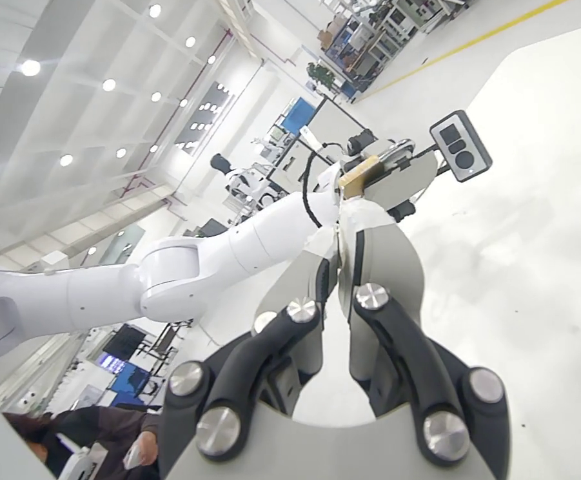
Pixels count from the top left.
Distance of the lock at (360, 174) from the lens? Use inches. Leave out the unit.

8.7

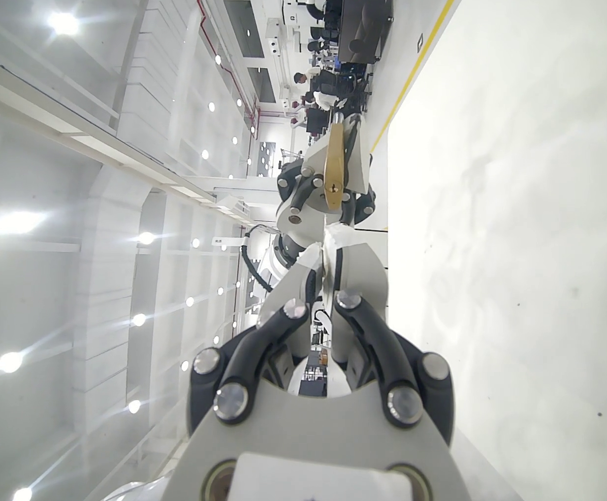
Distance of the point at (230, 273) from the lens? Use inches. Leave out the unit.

235.7

